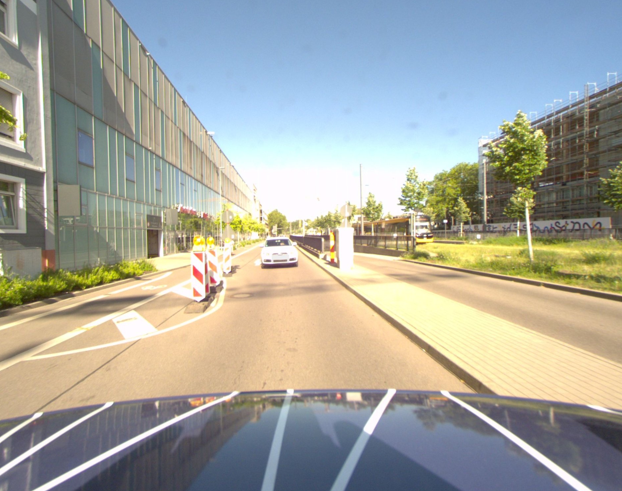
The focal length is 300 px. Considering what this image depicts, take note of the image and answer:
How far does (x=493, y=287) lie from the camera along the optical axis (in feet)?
30.4

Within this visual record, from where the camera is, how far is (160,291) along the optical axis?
9959mm

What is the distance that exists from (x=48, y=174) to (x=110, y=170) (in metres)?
5.64

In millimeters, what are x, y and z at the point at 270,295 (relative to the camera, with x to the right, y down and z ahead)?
(-1225, 1454, 8804)

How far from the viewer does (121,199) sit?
19.7 meters

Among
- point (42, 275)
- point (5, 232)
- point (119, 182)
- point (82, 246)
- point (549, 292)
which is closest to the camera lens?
point (549, 292)

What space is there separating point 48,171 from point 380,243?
22.4 meters

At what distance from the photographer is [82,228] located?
52.2 ft

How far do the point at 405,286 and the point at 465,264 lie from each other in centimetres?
613

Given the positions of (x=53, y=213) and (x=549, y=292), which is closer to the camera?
(x=549, y=292)

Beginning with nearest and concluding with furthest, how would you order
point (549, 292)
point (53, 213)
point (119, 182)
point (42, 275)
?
point (549, 292) → point (42, 275) → point (53, 213) → point (119, 182)

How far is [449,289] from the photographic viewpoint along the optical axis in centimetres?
912

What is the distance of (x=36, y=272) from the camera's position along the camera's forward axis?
8488 millimetres

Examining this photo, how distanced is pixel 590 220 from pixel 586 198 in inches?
465

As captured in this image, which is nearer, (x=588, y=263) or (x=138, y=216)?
(x=588, y=263)

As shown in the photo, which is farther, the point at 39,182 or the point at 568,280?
the point at 39,182

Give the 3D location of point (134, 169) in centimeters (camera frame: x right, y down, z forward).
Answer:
(-1337, -573, 2170)

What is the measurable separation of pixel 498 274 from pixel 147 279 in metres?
14.4

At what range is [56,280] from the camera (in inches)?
354

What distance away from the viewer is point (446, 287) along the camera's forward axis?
946 cm

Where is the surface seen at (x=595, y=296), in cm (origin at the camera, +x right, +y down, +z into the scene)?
(640, 114, 732)

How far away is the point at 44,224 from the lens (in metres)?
13.0

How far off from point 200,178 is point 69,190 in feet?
87.5
